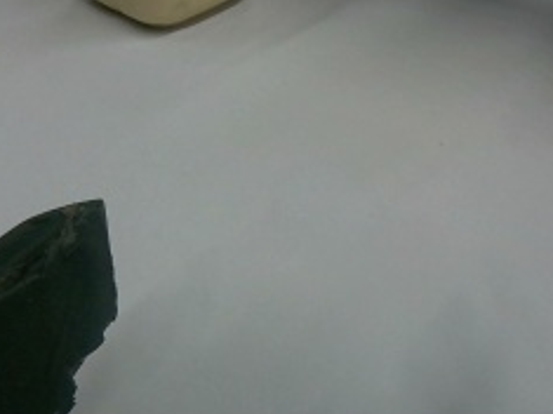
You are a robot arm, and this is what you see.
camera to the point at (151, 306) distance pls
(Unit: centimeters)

Approximately 16.9 centimeters

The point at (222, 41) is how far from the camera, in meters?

Approximately 0.280 meters

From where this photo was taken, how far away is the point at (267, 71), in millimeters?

Approximately 261 millimeters

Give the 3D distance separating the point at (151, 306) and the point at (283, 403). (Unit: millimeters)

Approximately 53 millimeters

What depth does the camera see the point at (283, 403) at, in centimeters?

Approximately 14.8 centimeters

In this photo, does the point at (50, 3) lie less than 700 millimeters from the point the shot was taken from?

Yes

